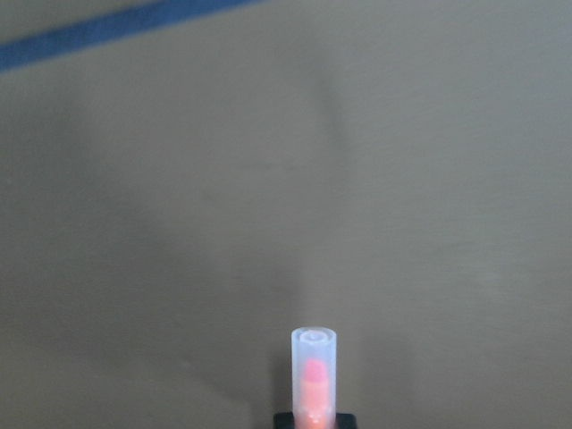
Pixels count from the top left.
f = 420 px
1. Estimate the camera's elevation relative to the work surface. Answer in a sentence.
The camera is 143 mm above the work surface.
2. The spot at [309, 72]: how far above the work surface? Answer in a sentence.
Relative to the work surface, the height of the spot at [309, 72] is 0 mm.
